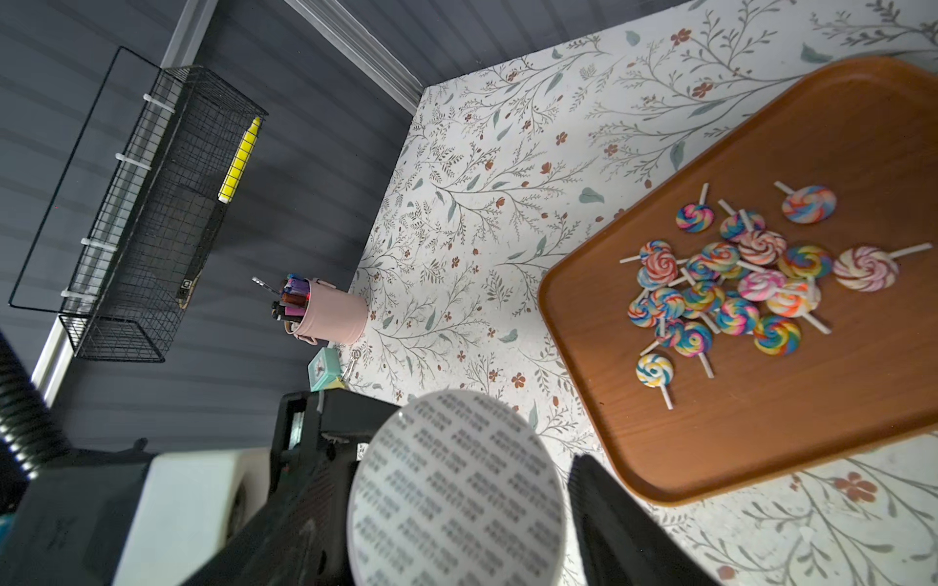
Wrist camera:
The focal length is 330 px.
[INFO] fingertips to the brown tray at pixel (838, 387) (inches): 11
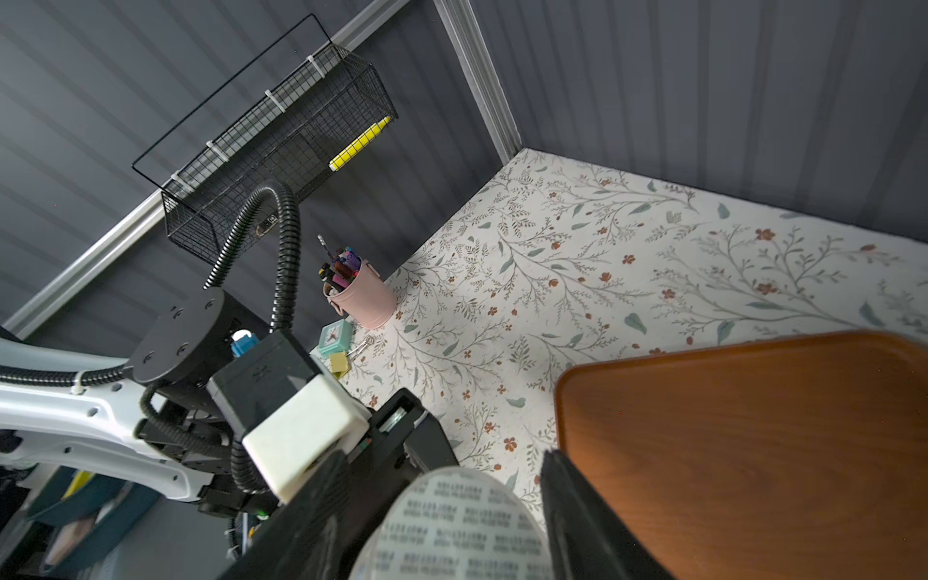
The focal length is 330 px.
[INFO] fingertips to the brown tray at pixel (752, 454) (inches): 13
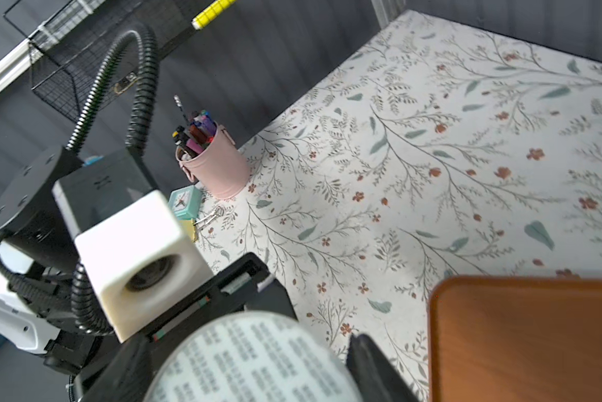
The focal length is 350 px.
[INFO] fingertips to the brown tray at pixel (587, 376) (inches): 14
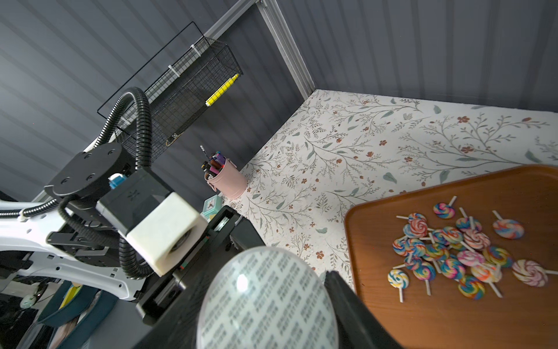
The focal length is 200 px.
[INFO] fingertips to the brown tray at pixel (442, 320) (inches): 12
